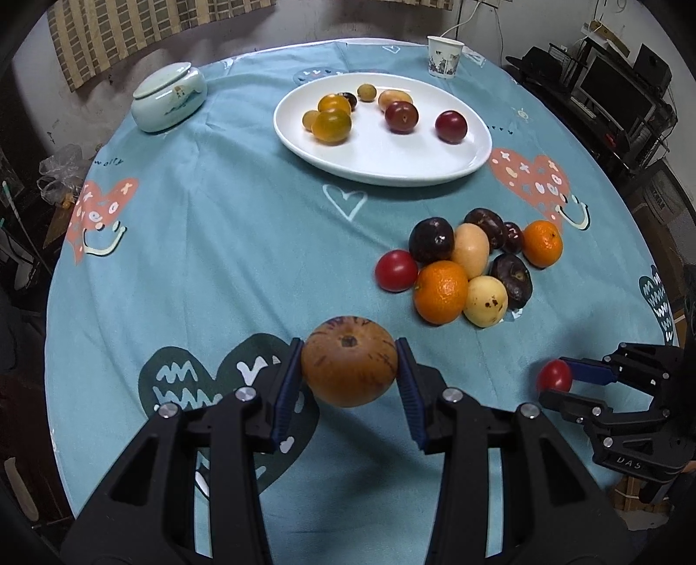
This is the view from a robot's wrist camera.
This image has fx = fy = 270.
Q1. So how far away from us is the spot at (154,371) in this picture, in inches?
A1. 6.4 in

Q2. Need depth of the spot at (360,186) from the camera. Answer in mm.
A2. 243 mm

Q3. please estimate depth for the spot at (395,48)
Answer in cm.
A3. 43.3 cm

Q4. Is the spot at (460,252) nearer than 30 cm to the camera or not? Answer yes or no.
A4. yes

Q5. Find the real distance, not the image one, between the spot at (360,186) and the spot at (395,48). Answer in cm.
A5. 47.8 cm

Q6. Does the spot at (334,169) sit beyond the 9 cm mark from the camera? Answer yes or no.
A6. yes

